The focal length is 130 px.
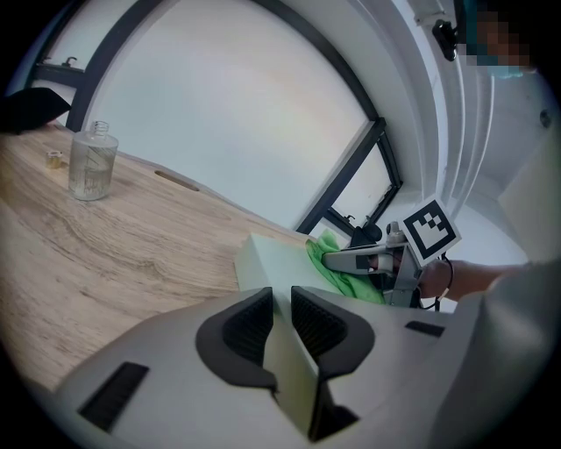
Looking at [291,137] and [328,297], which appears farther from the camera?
[291,137]

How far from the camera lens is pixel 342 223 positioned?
1.169m

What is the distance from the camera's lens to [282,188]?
83.2cm

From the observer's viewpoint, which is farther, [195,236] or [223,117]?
[223,117]

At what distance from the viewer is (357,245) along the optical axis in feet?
3.343

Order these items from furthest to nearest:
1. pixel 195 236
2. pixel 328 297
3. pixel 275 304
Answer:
1. pixel 195 236
2. pixel 275 304
3. pixel 328 297

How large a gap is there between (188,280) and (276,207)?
799 mm

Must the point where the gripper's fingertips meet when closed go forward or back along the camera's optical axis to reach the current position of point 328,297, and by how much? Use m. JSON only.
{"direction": "back", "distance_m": 0.022}

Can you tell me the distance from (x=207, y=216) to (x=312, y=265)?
0.213 meters

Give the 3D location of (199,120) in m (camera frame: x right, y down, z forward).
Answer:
(-0.382, -0.497, 0.479)

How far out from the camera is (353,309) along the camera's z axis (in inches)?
2.58

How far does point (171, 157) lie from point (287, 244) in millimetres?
733

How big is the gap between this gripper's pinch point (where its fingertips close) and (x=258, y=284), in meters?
0.040

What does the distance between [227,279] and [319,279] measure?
122mm

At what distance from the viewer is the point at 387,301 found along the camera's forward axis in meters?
0.142

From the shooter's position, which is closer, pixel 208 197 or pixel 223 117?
pixel 208 197

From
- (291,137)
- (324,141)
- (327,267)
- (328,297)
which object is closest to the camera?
(328,297)

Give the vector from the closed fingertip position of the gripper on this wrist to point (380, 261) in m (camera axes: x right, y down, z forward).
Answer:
(0.126, -0.004, 0.037)

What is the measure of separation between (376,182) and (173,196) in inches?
58.62

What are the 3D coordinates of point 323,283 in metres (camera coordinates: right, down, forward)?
(0.060, 0.080, 0.166)

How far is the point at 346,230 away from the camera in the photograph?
125.5 cm

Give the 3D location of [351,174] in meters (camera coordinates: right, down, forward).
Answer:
(0.536, -0.368, 0.878)

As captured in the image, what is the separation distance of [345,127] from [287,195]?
638 millimetres

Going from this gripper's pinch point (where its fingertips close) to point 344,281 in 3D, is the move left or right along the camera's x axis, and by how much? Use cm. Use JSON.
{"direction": "right", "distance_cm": 8.9}

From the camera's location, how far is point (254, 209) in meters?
0.844

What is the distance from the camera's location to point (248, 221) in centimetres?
34.1

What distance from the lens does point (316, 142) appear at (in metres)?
0.739
